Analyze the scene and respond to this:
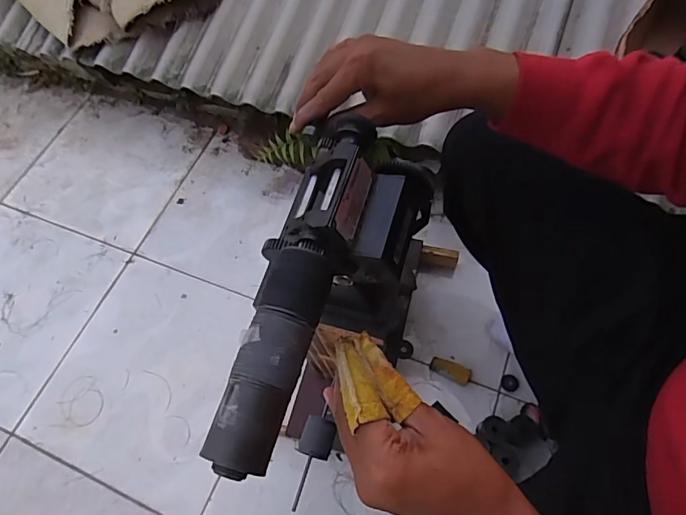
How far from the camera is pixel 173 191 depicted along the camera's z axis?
3.476 ft

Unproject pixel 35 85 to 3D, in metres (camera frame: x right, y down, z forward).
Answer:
(-0.839, -0.470, 1.247)

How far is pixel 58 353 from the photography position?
35.58 inches

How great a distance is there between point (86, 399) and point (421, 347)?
0.637 m

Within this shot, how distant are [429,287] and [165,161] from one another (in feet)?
2.291

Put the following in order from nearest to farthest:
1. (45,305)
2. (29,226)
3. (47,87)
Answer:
(45,305) < (29,226) < (47,87)

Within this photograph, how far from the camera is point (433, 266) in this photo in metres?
0.943

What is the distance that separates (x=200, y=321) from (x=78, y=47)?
0.652 meters

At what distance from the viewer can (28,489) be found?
790mm

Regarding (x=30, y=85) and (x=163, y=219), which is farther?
(x=30, y=85)

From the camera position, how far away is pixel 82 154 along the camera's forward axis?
113.2 cm

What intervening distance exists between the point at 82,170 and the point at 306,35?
2.053 feet

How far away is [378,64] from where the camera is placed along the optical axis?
0.396 meters

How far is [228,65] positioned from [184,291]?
48.5 cm

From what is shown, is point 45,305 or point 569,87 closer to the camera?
point 569,87

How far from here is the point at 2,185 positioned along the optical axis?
111.5 centimetres

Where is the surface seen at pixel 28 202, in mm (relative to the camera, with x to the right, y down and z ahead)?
(-745, -129, 1080)

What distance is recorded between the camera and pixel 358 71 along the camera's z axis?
401 mm

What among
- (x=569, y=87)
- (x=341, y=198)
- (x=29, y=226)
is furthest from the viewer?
(x=29, y=226)

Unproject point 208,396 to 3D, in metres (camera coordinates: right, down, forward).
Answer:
(-0.253, 0.260, 0.856)

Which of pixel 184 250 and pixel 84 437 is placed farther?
pixel 184 250

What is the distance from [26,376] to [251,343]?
2.702 feet

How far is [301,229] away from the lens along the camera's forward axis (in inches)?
13.61
